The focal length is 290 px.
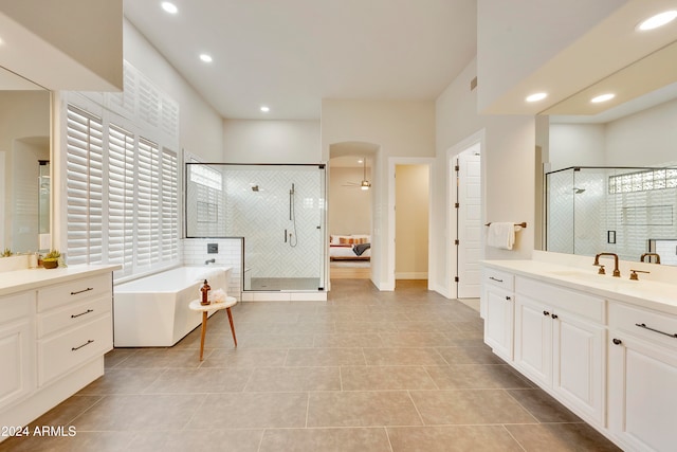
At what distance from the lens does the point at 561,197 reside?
8.11ft

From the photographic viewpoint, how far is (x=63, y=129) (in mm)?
2357

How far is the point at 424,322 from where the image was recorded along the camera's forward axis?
3.48 metres

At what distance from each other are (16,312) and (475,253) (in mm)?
4858

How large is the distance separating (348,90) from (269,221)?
2.50 meters

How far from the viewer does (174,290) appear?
2818 mm

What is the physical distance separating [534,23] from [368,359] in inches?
108

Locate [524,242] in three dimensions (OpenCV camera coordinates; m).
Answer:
(1.87, 0.17, 2.96)

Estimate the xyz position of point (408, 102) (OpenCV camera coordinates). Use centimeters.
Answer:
(122, -215, 510)

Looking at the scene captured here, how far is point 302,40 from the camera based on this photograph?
3.42 m

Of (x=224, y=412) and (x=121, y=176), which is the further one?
(x=121, y=176)

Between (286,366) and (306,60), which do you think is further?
(306,60)

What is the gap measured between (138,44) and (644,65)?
14.6 feet

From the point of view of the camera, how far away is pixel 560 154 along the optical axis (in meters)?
2.46

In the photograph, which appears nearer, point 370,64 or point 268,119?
point 370,64

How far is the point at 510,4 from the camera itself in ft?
7.02

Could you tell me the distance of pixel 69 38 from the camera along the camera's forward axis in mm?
1800

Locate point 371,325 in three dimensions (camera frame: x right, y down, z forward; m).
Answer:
(0.38, 1.15, 3.39)

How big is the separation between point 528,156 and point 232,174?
4185 millimetres

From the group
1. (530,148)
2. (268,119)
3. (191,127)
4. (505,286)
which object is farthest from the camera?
(268,119)

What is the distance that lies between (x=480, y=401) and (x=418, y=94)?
175 inches

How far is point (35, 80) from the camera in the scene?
6.98 feet

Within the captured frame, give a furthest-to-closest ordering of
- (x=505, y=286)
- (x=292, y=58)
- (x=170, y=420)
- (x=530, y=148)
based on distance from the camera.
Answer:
(x=292, y=58)
(x=530, y=148)
(x=505, y=286)
(x=170, y=420)
